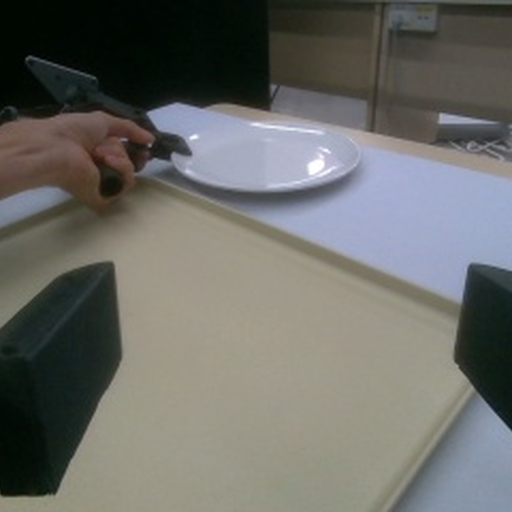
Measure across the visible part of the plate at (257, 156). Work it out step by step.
Actual size ≈ 19.7 cm
Edge pixels: (173, 156), (359, 156)
Apparent size = 359 − 173 = 186 px
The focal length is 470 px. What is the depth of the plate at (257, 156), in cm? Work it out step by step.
Depth = focal length × actual size / apparent size = 470 × 19.7 / 186 = 49.8 cm
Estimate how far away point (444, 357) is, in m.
0.262
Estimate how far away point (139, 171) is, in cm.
51.1
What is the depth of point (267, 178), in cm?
47.1
